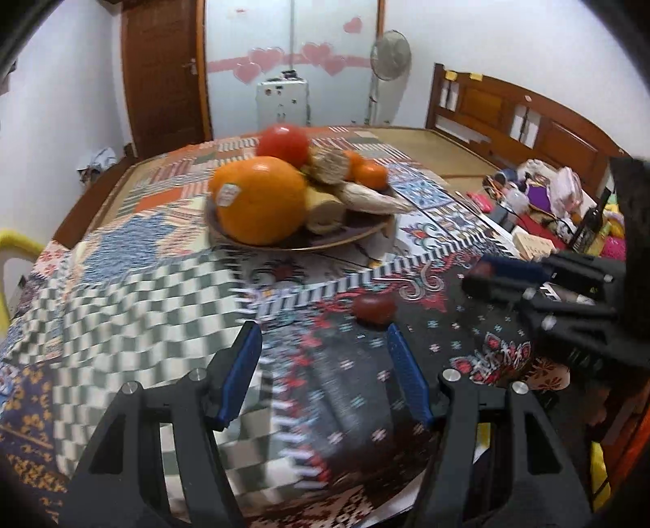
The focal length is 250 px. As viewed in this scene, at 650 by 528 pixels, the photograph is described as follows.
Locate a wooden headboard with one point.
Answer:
(527, 117)

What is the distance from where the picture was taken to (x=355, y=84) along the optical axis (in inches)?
70.77

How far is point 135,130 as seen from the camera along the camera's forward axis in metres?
1.753

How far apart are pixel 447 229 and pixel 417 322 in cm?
13.4

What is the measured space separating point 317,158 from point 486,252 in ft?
0.621

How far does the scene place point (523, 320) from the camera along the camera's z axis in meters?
0.097

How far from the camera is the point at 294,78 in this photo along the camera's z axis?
142.4 centimetres

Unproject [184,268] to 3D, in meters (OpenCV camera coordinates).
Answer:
(-0.124, 0.006, 0.194)

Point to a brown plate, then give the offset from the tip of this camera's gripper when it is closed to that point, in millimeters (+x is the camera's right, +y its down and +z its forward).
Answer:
(357, 237), offset (24, -53, 55)

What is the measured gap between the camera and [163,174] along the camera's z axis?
0.813 metres

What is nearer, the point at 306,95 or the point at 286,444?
the point at 286,444

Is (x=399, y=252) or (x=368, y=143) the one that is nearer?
(x=399, y=252)

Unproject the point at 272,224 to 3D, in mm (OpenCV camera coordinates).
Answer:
(-35, -25, 162)

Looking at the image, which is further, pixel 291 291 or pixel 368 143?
pixel 368 143

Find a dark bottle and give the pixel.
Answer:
[589,225]

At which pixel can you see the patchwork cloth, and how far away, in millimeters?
(154, 292), 170 millimeters

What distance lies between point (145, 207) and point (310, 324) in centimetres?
76.9

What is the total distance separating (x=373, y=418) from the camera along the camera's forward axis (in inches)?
4.36

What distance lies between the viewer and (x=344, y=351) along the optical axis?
143 mm

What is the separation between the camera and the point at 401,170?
354 mm

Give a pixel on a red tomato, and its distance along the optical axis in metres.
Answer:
(283, 144), 0.184 metres

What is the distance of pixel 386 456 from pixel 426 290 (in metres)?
0.122
